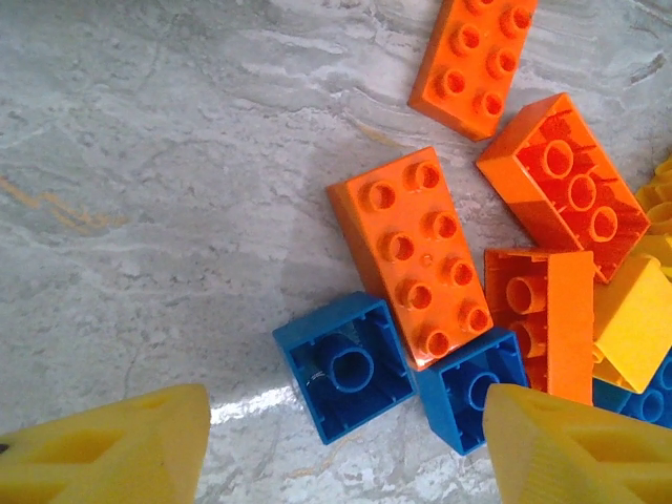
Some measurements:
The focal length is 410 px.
The orange brick seen at column 420, row 257 is the target. How far do I shift sideways and vertically to align? Round it. Say it as you would aloud.

Right one inch; up one inch.

Estimate how far from the lens the orange brick seen at column 420, row 257 is. Round it. Say it as you would aloud.

Five inches.

How far forward must the end effector still travel before its fingertips draw level with the upturned blue brick seen at column 347, row 365? Round it. Say it as you would aloud.

One inch.

